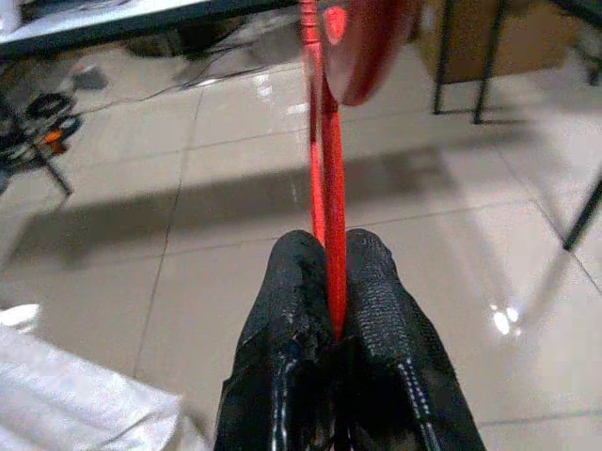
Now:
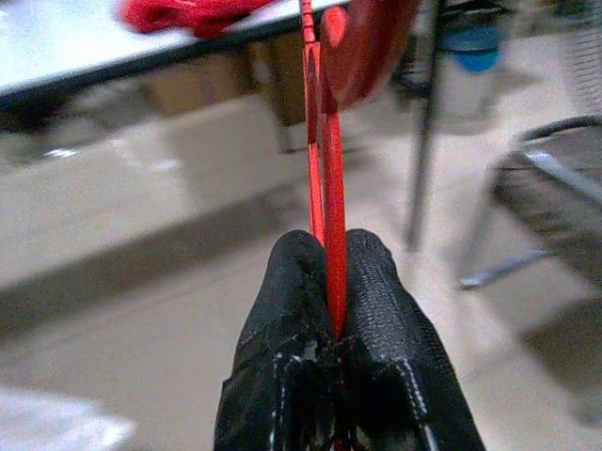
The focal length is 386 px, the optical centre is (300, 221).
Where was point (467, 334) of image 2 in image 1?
out of view
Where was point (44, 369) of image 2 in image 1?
[180, 272]
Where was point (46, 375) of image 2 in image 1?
[181, 277]
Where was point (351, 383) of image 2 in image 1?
on the gripper
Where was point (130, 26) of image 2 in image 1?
out of view
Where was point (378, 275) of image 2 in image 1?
on the gripper
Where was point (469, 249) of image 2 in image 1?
out of view
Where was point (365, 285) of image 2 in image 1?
on the gripper
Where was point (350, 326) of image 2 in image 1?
on the gripper
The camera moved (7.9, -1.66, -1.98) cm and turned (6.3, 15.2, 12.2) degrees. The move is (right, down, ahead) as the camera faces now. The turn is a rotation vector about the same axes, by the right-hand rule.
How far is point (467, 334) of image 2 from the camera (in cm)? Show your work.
In image 1: out of view, so can't triangulate
Estimated depth: about 90.0 cm
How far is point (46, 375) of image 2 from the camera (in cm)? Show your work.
In image 1: (181, 277)
Lens distortion: small
Without the rotation = (181, 277) rotated by (-6.3, -15.2, -12.2) degrees = (74, 371)
Parallax in x = 74 - 46 = 28 px
Pixels from centre = 74 - 300 = -226 px
Depth = (focal length * move right - pixels from centre * move ahead) / parallax = (386 * 7.9 - (-226) * (-1.98)) / 28 = (3049.4 - 447.48) / 28 = 2601.92 / 28 = 92.9 cm
